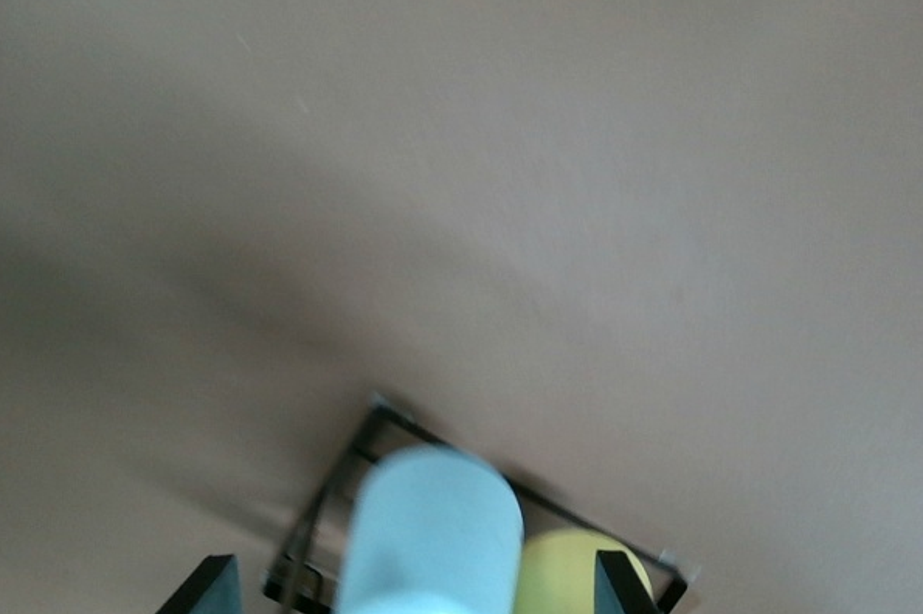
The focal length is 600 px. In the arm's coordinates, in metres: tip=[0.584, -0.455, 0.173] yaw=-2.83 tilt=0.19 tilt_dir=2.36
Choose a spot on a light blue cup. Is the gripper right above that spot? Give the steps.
Light blue cup: at (430, 566)
Where the gripper would land: (409, 366)
Offset right in the image ~ 0.004 m
Offset up in the image ~ -0.031 m
Image right, in the arm's axes = (cos(yaw), sin(yaw)) = (cos(-2.83), sin(-2.83)) = (-0.952, -0.307)
Image up, in the arm's axes = (-sin(yaw), cos(yaw)) = (0.307, -0.952)
Move = offset right * image right + offset up * image up = 0.004 * (-0.952, -0.307) + (-0.031) * (0.307, -0.952) = (-0.013, 0.028) m
Target = tip + move = (0.584, -0.455) + (-0.013, 0.028) = (0.571, -0.427) m
Distance to move = sqrt((-0.013)**2 + 0.028**2) = 0.031 m
Lined up (within 0.02 m)? 0.031 >= 0.02, so no
